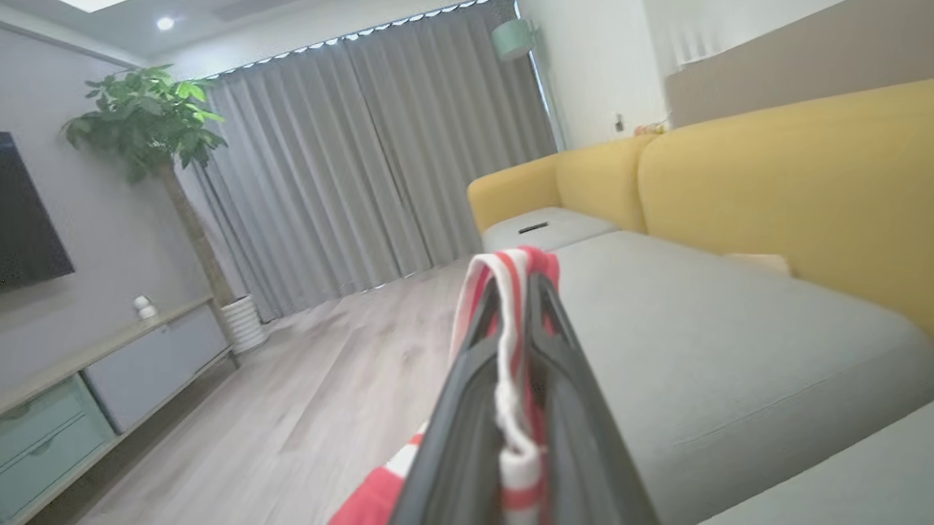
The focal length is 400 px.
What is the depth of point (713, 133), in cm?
114.3
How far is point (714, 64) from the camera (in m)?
1.400
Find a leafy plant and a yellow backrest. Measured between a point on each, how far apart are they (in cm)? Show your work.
Leafy plant: pixel (146, 123), depth ≈ 235.0 cm
Yellow backrest: pixel (872, 184), depth ≈ 67.2 cm
Gap across the image ≈ 298.7 cm
Depth gap = 235.0 − 67.2 = 167.8 cm
Distance = √(gap across the image² + depth gap²) = √(298.7² + 167.8²) = 342.6 cm
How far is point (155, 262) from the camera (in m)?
2.574
